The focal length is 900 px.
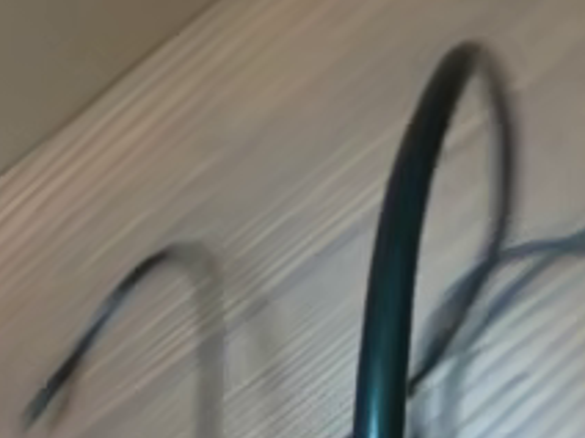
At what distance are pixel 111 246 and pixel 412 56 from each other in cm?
20.4

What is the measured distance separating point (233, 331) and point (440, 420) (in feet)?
0.40

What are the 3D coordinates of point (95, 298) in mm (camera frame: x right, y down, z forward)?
(-109, 45, 524)

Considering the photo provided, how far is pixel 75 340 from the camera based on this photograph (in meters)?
0.52

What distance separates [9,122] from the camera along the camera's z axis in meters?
0.54

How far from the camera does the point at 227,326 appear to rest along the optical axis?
1.622ft

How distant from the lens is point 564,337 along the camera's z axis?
43.6 cm

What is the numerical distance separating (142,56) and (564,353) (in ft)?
1.00

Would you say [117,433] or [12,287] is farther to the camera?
[12,287]

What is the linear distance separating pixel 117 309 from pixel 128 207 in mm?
60

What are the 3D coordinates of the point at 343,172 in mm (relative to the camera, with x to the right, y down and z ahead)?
(30, -26, 497)

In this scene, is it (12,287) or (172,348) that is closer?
(172,348)

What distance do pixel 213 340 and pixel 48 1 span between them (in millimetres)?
200

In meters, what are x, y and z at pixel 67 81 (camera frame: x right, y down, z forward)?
(-0.129, -0.081, 0.537)

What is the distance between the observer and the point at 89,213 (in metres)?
0.54

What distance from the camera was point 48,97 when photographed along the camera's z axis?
0.54 metres

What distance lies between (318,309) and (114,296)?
12.1cm

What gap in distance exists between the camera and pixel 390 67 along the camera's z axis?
505 millimetres

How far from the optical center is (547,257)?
449mm

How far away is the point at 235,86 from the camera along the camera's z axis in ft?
1.75
